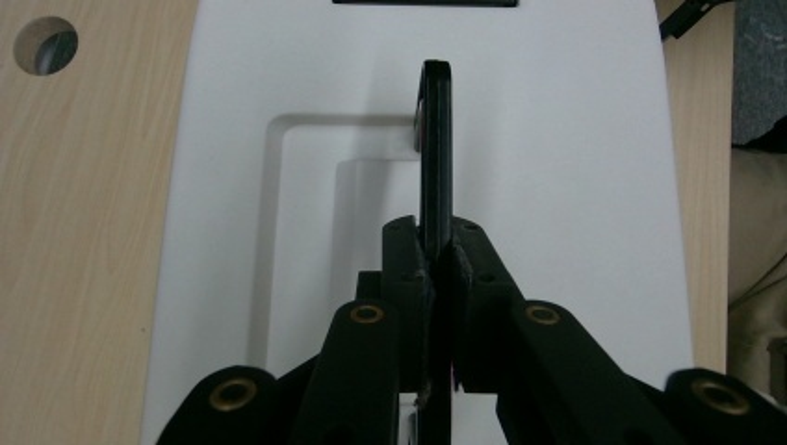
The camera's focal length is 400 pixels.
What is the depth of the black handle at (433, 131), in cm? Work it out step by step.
Actual size ~ 4.8 cm
Edge pixels: (433, 60), (433, 262)
Size in pixels = 262 - 60 = 202 px
Distance from the camera = focal length * actual size / size in pixels = 400 * 4.8 / 202 = 9.5 cm
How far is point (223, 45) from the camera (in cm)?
13.5
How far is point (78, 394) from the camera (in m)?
0.268
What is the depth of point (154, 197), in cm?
29.0
